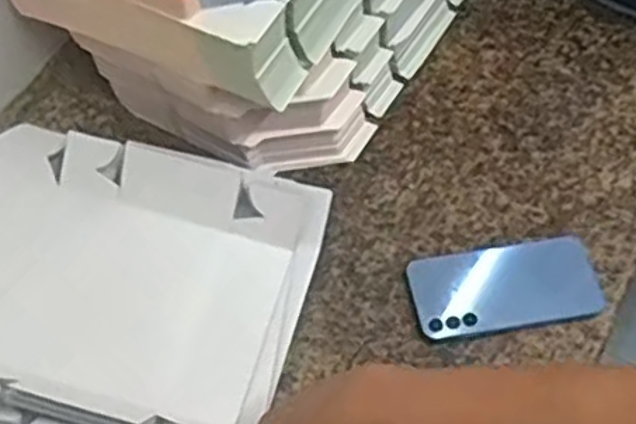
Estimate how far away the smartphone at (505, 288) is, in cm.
72.2
